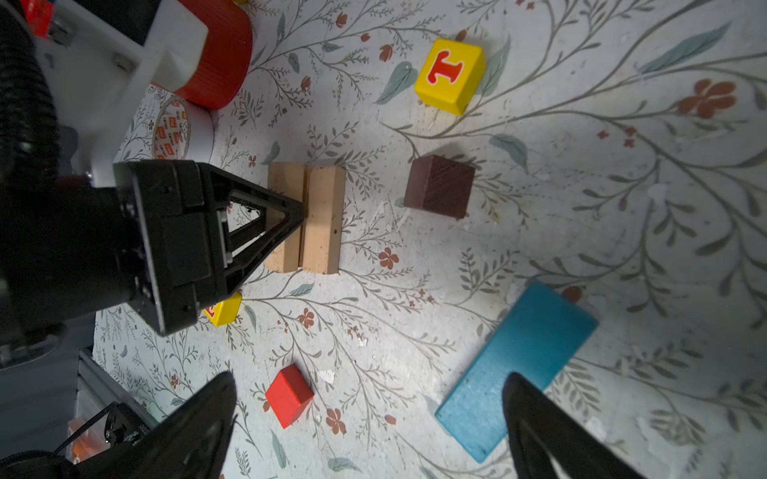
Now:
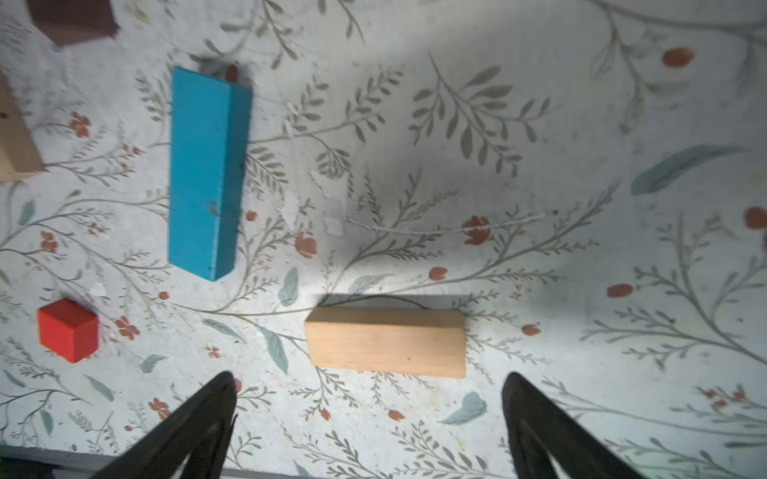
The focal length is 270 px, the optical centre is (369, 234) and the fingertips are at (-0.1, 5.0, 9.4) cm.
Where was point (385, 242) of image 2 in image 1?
out of view
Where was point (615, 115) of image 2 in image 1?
out of view
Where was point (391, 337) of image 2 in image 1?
out of view
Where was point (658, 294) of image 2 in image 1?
out of view
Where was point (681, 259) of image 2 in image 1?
out of view
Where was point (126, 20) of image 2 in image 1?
[477, 213]
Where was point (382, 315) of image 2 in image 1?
out of view
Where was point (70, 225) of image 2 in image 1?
[333, 317]
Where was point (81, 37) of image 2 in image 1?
[428, 208]
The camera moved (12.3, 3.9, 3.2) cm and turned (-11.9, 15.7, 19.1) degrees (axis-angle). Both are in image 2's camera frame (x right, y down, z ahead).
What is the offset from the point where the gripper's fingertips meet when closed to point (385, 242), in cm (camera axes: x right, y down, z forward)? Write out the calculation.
Same point in image 1: out of view, so can't triangulate
Depth by eye ~ 12.7 cm
Right of the camera = (x - centre x) * depth / focal length = (385 - 369) * 12.7 / 270 = 0.8 cm
Down from the camera = (y - centre y) * depth / focal length = (242 - 234) * 12.7 / 270 = 0.4 cm
From the fingertips = (right, down, depth) - fingertips = (0.8, 0.4, 12.7) - (-0.1, 5.0, 9.4) = (0.9, -4.6, 3.3) cm
If I closed now, would that point be between the fingertips? no
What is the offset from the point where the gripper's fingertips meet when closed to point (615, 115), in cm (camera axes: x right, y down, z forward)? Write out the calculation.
Same point in image 1: out of view, so can't triangulate
Depth by eye ~ 9.5 cm
Right of the camera ~ 8.7 cm
Down from the camera ~ -3.9 cm
From the fingertips = (right, down, depth) - fingertips = (8.7, -3.9, 9.5) - (-0.1, 5.0, 9.4) = (8.8, -8.9, 0.1) cm
If I closed now, would that point be between the fingertips? no
